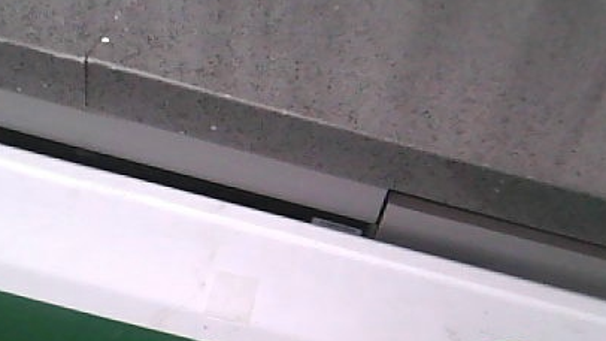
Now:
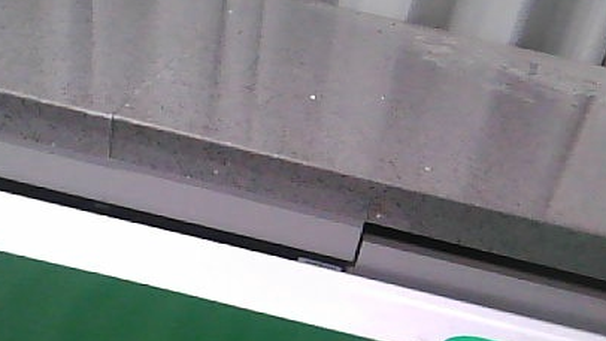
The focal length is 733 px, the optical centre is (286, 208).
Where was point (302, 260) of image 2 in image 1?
[315, 222]
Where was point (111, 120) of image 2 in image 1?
[84, 64]
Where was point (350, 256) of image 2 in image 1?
[372, 218]
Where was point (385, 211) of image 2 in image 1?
[416, 179]
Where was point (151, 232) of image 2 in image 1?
[141, 190]
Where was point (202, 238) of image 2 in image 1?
[201, 192]
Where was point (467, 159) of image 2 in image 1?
[521, 100]
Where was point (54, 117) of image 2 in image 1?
[16, 58]
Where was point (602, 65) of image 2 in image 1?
out of view
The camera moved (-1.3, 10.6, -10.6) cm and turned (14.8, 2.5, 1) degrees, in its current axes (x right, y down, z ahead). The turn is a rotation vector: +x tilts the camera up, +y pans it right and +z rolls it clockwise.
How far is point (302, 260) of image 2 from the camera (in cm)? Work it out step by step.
Same point in image 1: (315, 222)
Lens distortion: small
Without the rotation = (315, 222) rotated by (-14.8, -2.5, -1) degrees = (285, 416)
Disparity in y = 416 − 260 = 156 px
Pixels from centre = 416 − 208 = 208 px
Depth = (focal length × move down − pixels from centre × move ahead) ÷ disparity = (733 × 10.6 − 208 × (-10.6)) ÷ 156 = (7769.8 − (-2204.8)) ÷ 156 = 9974.6 ÷ 156 = 63.9 cm
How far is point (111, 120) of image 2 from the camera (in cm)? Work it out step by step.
Same point in image 1: (84, 64)
Lens distortion: small
Without the rotation = (84, 64) rotated by (-14.8, -2.5, -1) degrees = (52, 258)
Disparity in y = 258 − 120 = 138 px
Pixels from centre = 258 − 208 = 50 px
Depth = (focal length × move down − pixels from centre × move ahead) ÷ disparity = (733 × 10.6 − 50 × (-10.6)) ÷ 138 = (7769.8 − (-530)) ÷ 138 = 8299.8 ÷ 138 = 60.1 cm
